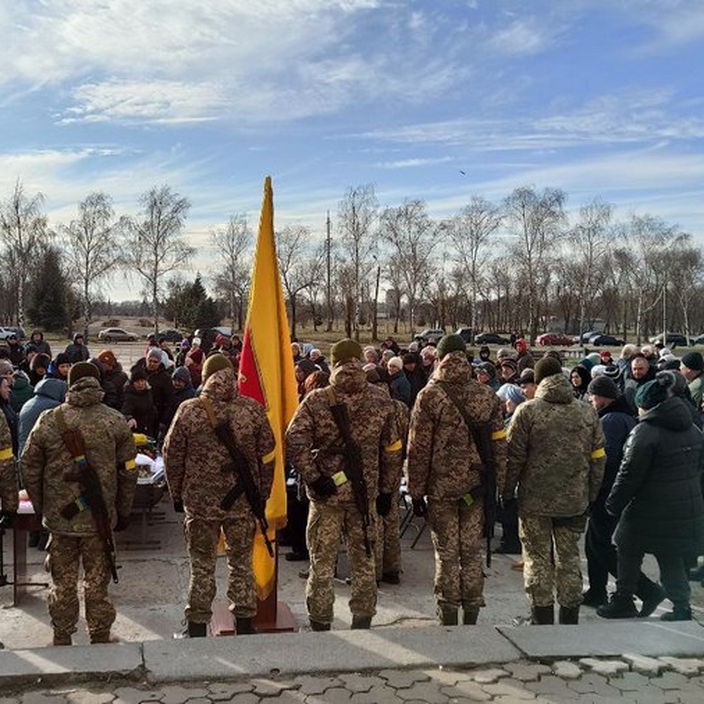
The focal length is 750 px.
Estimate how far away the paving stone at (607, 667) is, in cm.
419.1
